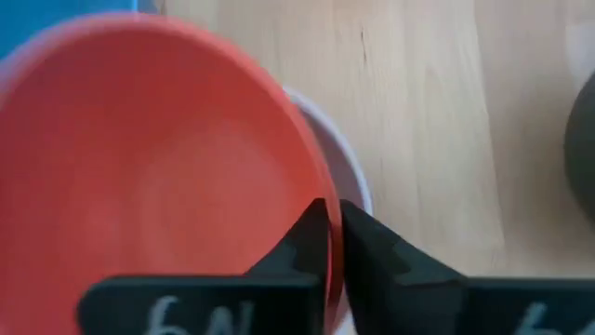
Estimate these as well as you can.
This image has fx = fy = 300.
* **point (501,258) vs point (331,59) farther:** Point (331,59).
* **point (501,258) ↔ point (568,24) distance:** 5.9 inches.
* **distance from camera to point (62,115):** 4.6 inches.
